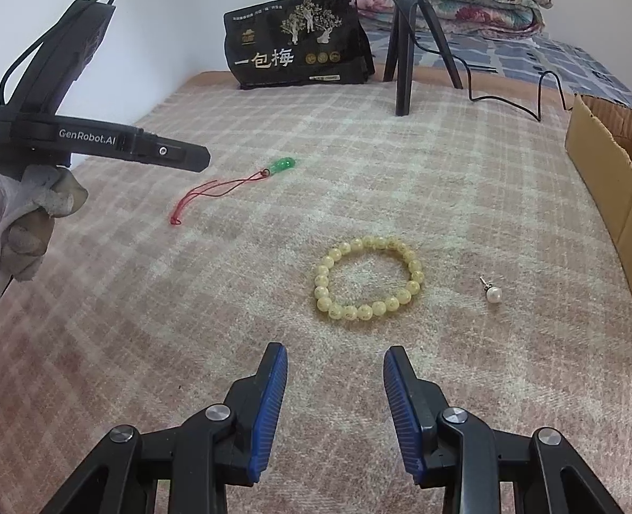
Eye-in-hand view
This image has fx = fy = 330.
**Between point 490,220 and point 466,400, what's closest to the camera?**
Point 466,400

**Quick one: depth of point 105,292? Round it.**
22 cm

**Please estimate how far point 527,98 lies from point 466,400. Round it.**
42 cm

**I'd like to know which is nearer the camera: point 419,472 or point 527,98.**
Point 419,472

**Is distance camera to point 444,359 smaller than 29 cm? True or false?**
True

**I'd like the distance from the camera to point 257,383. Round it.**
8 cm

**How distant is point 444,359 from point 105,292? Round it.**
24 cm

